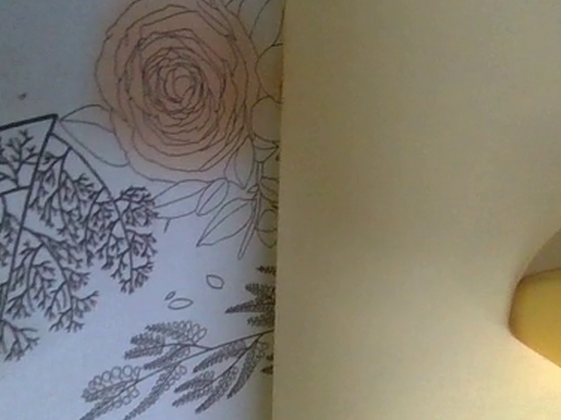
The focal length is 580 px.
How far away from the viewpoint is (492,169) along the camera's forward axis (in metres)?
0.127

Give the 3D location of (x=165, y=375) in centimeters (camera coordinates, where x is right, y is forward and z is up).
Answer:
(-2.7, 13.8, -3.9)

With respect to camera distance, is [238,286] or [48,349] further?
[238,286]

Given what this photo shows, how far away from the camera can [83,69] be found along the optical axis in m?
0.119

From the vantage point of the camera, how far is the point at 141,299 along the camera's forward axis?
132mm

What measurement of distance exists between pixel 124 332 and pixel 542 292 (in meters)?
0.093

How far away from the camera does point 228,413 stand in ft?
0.495

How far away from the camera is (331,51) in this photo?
130 mm

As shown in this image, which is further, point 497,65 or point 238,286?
point 238,286

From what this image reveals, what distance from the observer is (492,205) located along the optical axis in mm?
128

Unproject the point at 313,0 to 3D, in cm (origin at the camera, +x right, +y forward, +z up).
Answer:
(0.8, 13.3, 4.6)

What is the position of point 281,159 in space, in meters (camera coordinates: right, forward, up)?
(0.001, 0.142, 0.012)

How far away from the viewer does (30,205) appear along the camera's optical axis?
0.116 meters

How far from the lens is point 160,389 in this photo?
0.137 meters

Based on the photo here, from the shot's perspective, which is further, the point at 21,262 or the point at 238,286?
the point at 238,286

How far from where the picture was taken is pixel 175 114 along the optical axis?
13.3 cm

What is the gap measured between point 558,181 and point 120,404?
11.2cm

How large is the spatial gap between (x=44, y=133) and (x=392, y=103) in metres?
0.070

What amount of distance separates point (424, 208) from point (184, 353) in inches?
2.61

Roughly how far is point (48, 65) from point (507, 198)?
0.324 ft
